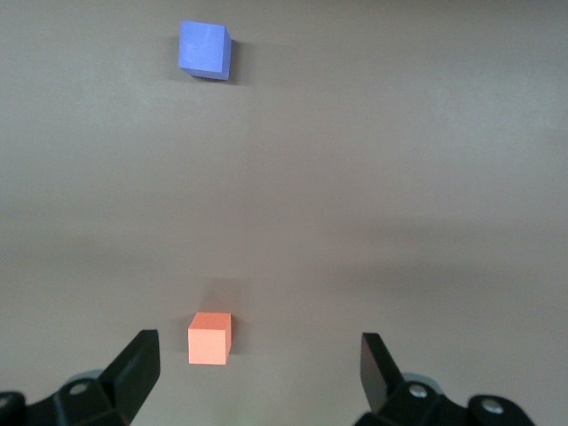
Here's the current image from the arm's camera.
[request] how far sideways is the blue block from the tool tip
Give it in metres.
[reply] 0.097 m left.
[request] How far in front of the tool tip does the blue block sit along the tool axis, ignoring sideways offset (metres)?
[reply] Approximately 0.331 m.
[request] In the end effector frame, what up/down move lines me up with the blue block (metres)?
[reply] 0.257 m up.
